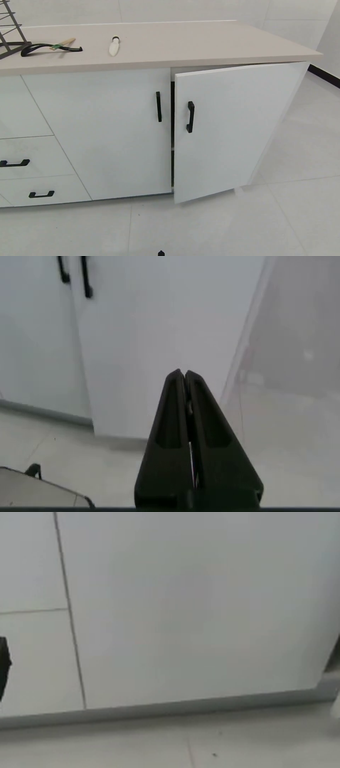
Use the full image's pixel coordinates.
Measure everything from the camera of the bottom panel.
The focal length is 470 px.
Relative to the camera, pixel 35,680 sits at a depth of 64.1 centimetres.
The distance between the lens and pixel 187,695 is 71.4 centimetres.
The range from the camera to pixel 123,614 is 57.9 centimetres.
